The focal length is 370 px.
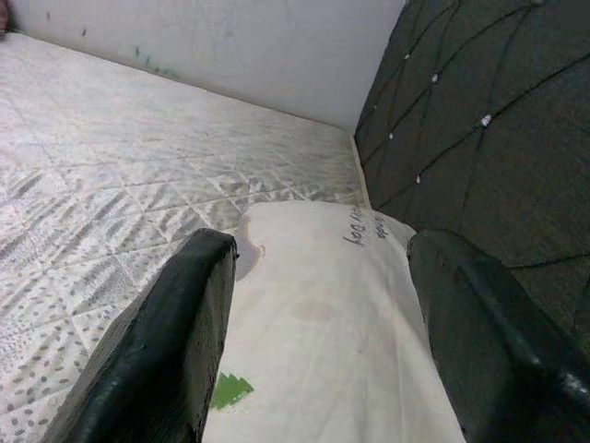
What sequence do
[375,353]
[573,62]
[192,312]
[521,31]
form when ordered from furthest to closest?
[521,31], [573,62], [375,353], [192,312]

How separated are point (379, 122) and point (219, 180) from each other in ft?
1.65

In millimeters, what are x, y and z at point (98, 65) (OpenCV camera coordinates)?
(-647, -496, 1228)

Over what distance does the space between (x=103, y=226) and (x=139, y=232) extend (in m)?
0.06

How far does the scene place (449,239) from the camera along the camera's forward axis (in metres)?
0.09

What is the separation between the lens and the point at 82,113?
95.0cm

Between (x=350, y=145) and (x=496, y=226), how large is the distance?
2.708 feet

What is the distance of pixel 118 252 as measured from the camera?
61.3 centimetres

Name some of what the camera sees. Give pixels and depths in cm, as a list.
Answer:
- pillow [323, 323]: 39.9 cm

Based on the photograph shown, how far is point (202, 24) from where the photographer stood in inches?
48.96

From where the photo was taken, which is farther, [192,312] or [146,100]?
[146,100]

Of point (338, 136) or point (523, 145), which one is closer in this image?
point (523, 145)

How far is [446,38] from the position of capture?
0.78 metres

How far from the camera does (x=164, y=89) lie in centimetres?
122.6

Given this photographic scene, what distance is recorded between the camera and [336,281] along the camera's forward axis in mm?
454

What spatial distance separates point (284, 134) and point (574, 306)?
3.165 ft

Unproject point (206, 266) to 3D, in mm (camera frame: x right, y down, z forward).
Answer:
(-18, 10, 77)

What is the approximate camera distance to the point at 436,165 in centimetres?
67.4
